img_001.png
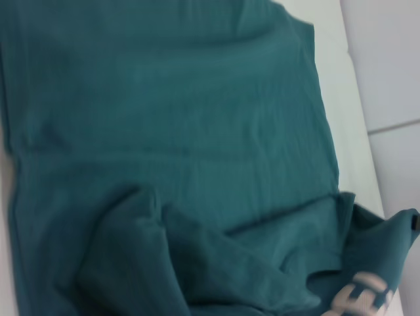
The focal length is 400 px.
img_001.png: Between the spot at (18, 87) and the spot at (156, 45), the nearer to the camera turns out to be the spot at (18, 87).
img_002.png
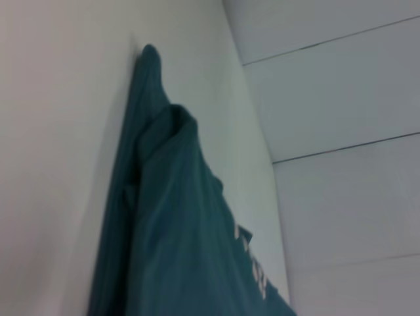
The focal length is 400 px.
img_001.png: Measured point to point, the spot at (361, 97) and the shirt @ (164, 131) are 27 inches apart.
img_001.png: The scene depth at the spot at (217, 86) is 15 inches.
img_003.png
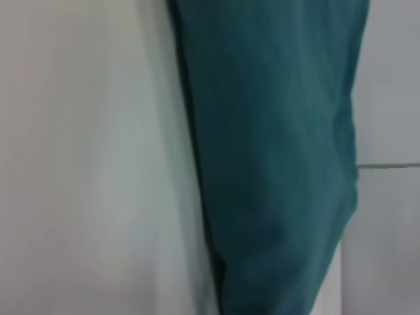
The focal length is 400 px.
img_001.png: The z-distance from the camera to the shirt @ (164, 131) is 12 inches.
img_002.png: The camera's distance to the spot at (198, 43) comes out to 23 inches.
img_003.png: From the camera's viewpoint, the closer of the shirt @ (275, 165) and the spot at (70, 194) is the spot at (70, 194).
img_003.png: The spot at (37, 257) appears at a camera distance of 4 inches.
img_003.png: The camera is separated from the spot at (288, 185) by 8 inches.
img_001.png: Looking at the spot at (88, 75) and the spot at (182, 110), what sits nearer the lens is the spot at (88, 75).
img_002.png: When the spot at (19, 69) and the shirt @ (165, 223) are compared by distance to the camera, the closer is the spot at (19, 69).
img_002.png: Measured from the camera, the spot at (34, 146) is 7 inches away.
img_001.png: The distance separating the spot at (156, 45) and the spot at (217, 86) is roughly 3 inches.
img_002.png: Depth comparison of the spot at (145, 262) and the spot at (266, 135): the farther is the spot at (266, 135).
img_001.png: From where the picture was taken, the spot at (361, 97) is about 35 inches away.
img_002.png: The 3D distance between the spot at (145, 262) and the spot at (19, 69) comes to 4 inches.
